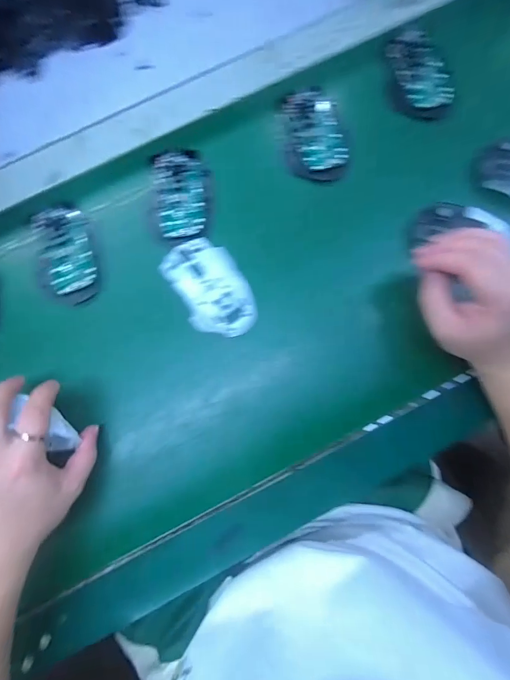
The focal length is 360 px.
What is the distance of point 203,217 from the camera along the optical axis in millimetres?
402

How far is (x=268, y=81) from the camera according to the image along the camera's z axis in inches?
17.28

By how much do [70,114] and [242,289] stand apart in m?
0.312

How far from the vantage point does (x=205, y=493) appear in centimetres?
36.8

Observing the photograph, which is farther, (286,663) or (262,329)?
(262,329)

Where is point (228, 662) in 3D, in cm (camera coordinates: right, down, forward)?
(-2.0, 24.2, 27.0)

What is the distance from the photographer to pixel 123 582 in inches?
14.05

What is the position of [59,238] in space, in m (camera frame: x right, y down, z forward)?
(-0.217, -0.113, 0.399)

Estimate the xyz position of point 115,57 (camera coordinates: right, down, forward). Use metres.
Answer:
(-0.174, -0.354, 0.450)

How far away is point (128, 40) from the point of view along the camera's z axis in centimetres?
45.3

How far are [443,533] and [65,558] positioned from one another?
0.418 metres

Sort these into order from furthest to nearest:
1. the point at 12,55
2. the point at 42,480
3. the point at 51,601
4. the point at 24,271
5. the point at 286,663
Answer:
the point at 12,55
the point at 24,271
the point at 51,601
the point at 42,480
the point at 286,663

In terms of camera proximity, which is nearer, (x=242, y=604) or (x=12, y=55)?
(x=242, y=604)

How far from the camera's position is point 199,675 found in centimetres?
26.5

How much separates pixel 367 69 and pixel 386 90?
0.033 meters

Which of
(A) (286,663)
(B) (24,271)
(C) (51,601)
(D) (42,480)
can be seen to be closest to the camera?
(A) (286,663)

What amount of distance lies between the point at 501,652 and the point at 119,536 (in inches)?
12.76

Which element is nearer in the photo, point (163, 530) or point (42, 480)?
point (42, 480)

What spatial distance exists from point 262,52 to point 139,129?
0.572ft

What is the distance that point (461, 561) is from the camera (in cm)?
38.8

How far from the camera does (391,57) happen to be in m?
0.423

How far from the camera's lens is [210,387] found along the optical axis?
1.258 feet

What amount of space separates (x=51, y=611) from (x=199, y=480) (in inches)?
7.13
